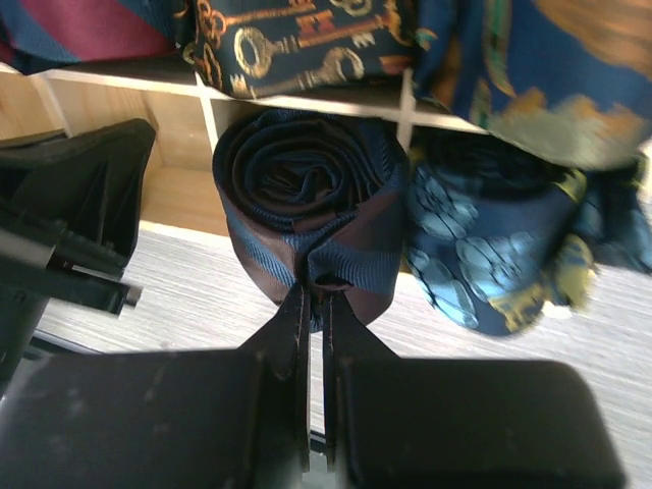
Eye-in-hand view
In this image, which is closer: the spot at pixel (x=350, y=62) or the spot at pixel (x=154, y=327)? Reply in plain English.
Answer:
The spot at pixel (x=350, y=62), it seems.
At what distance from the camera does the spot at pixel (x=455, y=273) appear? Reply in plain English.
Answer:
About 0.140 m from the camera.
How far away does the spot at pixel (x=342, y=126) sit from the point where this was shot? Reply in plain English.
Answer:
Around 0.136 m.
